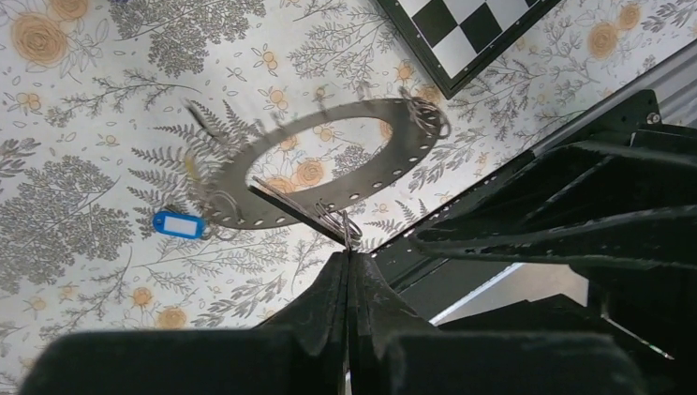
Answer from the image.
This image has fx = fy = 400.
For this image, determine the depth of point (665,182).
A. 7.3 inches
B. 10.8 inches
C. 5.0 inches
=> C.
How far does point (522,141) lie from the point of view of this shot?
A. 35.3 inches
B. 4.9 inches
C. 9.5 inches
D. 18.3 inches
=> D.
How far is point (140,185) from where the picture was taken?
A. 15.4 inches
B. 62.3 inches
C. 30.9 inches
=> A.
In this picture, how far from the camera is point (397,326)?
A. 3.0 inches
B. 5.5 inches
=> A.
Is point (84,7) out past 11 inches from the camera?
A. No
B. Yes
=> B.
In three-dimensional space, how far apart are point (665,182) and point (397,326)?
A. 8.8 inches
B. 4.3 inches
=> B.
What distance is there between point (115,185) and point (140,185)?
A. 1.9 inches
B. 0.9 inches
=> B.
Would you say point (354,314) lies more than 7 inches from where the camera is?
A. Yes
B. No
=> B.
